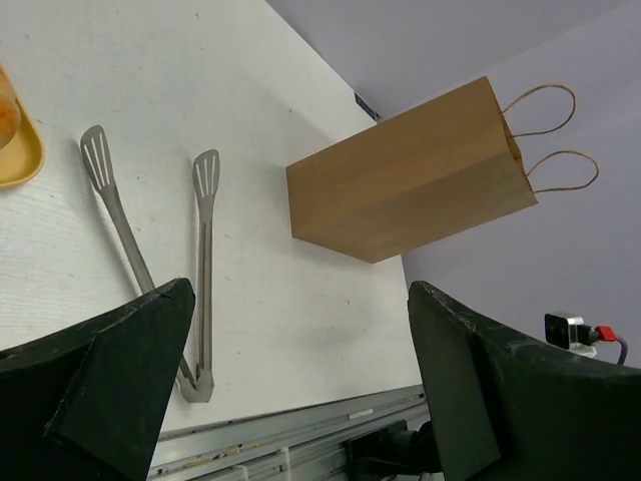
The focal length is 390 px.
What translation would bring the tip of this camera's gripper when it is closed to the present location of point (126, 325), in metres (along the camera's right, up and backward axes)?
(-0.042, -0.004, 0.050)

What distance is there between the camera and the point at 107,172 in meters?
0.368

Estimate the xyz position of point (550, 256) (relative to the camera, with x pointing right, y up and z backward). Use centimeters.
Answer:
(48.8, -2.4, -80.1)

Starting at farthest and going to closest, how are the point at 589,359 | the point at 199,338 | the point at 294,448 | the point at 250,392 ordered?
the point at 294,448 → the point at 250,392 → the point at 199,338 → the point at 589,359

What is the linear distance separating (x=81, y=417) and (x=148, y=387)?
32 mm

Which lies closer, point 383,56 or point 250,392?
point 250,392

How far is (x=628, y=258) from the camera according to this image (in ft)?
2.385

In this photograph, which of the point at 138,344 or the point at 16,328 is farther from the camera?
the point at 16,328

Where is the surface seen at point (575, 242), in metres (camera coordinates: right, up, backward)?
(0.526, 0.005, -0.780)

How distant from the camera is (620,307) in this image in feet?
2.359

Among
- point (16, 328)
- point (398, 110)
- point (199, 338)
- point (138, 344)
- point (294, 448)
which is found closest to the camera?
point (138, 344)

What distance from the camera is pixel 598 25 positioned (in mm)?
831

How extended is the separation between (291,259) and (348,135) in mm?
400

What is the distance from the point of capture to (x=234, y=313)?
464 millimetres

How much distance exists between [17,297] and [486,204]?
0.561 meters

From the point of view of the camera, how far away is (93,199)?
1.177ft

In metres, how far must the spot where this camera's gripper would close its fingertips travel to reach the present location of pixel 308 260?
0.467

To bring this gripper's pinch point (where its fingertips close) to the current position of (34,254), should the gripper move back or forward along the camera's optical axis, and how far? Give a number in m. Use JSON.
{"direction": "forward", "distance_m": 0.158}

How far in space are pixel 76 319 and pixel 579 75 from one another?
101.5 centimetres

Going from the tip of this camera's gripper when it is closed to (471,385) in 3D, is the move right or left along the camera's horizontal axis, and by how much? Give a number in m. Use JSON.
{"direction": "right", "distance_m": 0.042}

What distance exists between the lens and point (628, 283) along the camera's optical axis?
2.361 ft

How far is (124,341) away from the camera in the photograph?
0.098 m

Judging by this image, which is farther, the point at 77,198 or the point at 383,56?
the point at 383,56

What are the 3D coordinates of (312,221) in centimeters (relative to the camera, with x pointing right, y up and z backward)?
(0.0, 3.3, -58.0)

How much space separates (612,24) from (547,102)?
186 millimetres

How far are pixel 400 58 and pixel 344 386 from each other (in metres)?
0.739

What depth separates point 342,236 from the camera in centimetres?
62.4
